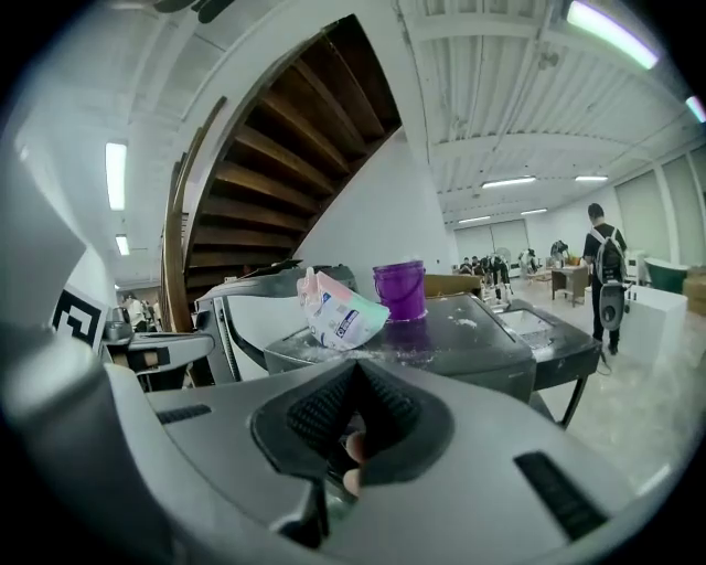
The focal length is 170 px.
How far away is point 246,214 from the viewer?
1.171m

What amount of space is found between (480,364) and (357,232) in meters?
1.634

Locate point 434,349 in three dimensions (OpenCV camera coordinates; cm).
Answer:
(13.2, 12.4, 26.3)

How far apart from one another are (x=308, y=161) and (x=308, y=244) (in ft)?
3.018

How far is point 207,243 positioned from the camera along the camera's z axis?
3.413ft

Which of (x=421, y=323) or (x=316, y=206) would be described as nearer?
(x=421, y=323)

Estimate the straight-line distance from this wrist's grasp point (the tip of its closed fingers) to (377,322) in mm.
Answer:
234

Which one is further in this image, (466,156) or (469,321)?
(466,156)

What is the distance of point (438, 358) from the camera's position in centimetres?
23.3

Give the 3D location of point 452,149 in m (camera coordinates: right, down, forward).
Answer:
(1.283, -1.760, 1.740)

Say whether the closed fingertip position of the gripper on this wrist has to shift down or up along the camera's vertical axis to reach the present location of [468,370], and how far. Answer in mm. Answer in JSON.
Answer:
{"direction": "down", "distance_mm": 74}

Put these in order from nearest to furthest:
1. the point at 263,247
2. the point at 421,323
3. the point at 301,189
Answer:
the point at 421,323 → the point at 301,189 → the point at 263,247

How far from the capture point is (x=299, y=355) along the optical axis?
326 mm

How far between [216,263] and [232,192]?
0.691 meters

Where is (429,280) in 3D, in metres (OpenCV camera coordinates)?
(0.482, 0.015, 1.074)

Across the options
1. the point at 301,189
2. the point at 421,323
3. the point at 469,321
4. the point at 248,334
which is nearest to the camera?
the point at 469,321

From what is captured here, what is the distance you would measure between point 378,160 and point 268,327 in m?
1.775

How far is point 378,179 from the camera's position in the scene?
1.546 m

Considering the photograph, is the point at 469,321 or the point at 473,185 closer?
the point at 469,321

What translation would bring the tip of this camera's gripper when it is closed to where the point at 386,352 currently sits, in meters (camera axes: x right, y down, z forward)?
(0.058, 0.082, 0.178)

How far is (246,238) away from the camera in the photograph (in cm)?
137.0

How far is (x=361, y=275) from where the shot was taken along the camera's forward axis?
175.1 cm

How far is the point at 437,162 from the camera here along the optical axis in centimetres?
205.5

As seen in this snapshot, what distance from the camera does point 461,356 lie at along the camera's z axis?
218mm

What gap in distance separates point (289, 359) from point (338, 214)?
166.4 centimetres

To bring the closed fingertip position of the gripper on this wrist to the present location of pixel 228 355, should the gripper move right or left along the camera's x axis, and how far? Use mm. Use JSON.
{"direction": "left", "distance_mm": 585}

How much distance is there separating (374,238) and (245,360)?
1457 mm
